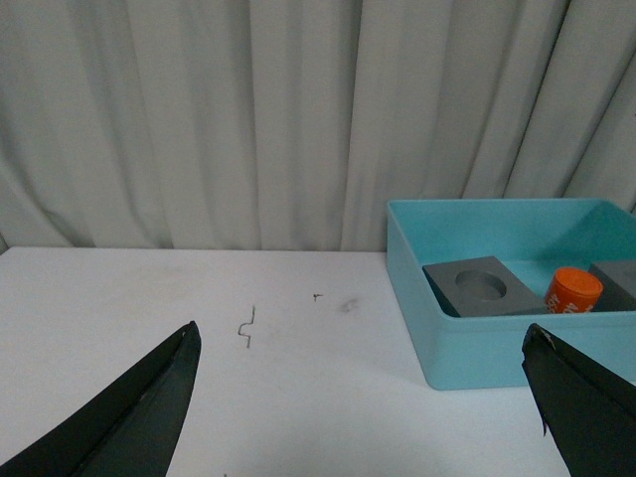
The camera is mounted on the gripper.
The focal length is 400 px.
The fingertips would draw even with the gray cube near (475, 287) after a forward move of 265 millimeters.
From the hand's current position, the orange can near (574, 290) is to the right.
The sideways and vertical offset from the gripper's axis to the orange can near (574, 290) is 252 millimeters right and 170 millimeters down.
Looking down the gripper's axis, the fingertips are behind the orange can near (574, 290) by 243 millimeters.
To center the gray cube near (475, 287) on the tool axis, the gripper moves 160 millimeters right and 182 millimeters down.
